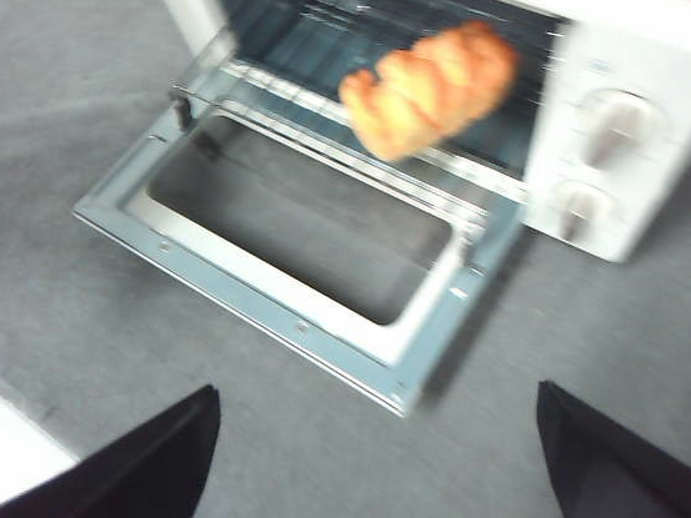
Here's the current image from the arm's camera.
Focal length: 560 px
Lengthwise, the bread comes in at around 107 mm.
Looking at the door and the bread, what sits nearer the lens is the bread.
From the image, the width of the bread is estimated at 59 mm.
